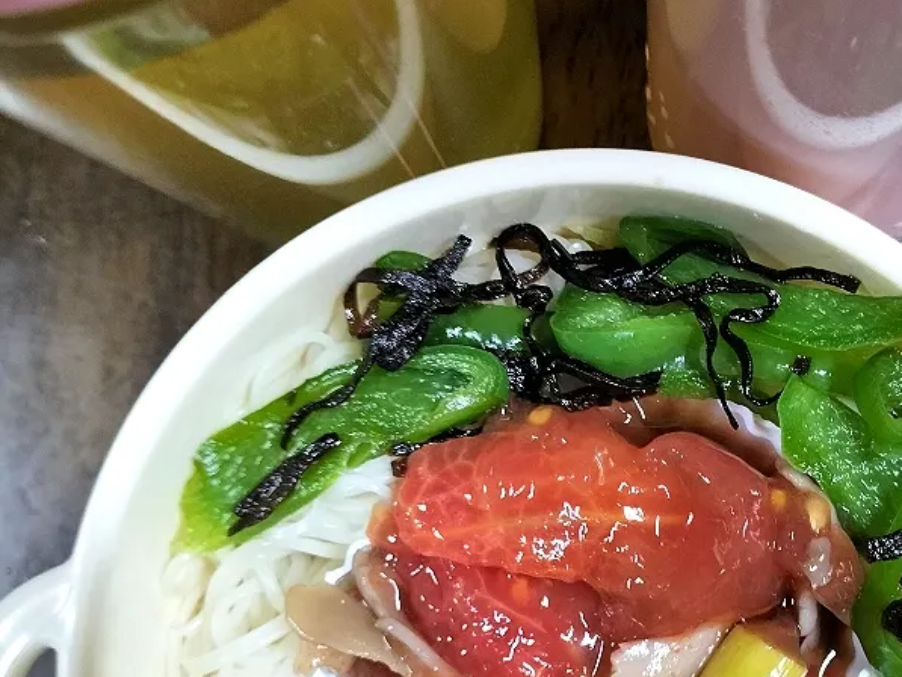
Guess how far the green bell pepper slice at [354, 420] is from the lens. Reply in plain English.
The green bell pepper slice at [354, 420] lies at roughly 24.6 centimetres from the camera.
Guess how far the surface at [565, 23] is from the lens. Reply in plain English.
The surface at [565, 23] lies at roughly 28.9 centimetres from the camera.
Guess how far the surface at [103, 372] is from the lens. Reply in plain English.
The surface at [103, 372] lies at roughly 28.8 centimetres from the camera.
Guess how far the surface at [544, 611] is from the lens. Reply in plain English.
The surface at [544, 611] lies at roughly 23.5 centimetres from the camera.
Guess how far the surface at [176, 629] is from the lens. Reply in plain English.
The surface at [176, 629] lies at roughly 25.9 centimetres from the camera.
